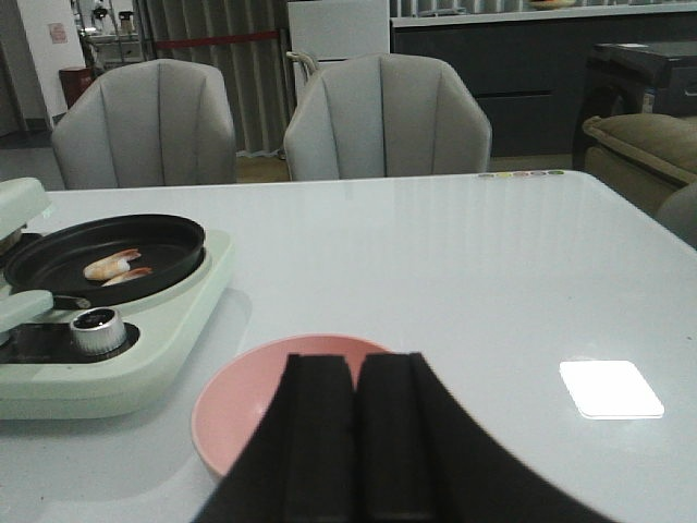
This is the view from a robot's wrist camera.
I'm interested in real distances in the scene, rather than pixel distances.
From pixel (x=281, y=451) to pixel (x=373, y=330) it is 38.9 cm.
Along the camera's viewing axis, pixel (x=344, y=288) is 54.3 cm out.
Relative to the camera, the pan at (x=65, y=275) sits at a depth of 47.8 cm.
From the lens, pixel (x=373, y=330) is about 46.5 cm away.
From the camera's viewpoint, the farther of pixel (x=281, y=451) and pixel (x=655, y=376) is pixel (x=655, y=376).
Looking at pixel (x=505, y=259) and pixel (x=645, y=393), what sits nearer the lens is pixel (x=645, y=393).
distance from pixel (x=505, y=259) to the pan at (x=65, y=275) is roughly 43.4 cm
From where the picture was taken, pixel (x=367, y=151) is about 121.0 cm away.
